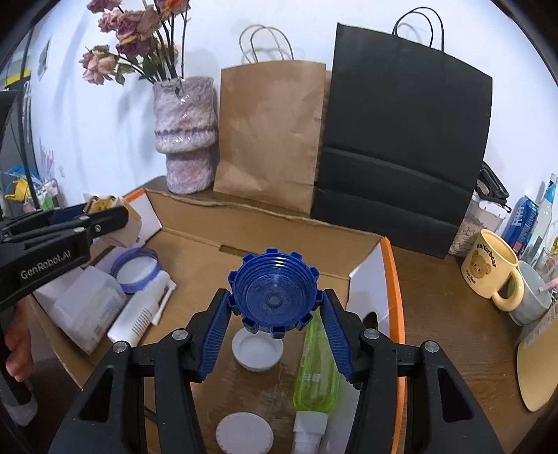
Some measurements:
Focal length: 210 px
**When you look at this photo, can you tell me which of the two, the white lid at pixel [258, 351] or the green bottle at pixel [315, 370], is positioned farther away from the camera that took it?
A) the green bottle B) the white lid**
B

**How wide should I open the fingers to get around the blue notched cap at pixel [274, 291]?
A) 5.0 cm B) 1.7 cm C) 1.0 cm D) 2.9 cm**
A

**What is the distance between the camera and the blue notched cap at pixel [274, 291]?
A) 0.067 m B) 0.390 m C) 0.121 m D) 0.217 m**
C

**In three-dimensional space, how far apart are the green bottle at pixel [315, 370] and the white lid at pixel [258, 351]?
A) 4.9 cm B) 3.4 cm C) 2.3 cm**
A

